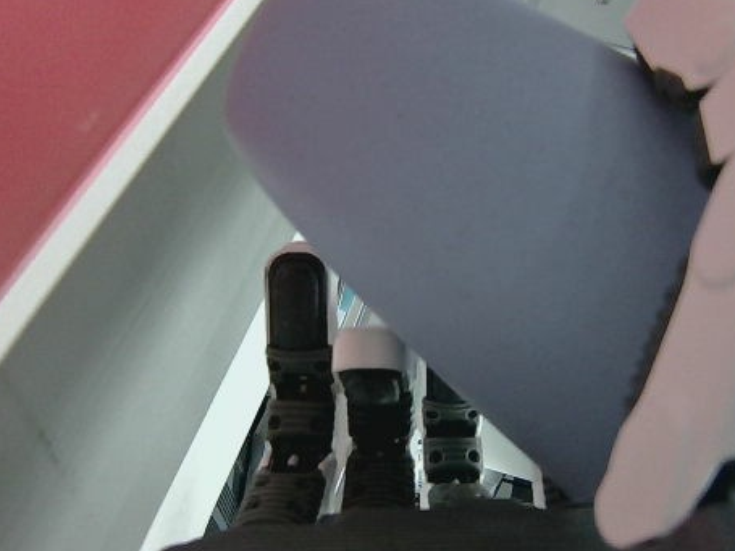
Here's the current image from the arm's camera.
Query: Give an estimate of the distance between the point at 91,454 and the point at 630,164. Use inches. Number only.
Result: 19.5
Query: Checking: how far is the blue-grey cup located at 478,225 from my camera right now? Use inches. Number only.
Result: 4.4
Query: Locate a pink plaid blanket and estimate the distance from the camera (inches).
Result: Can't see any pink plaid blanket.
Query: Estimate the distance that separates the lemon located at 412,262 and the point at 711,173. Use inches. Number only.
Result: No lemon visible.
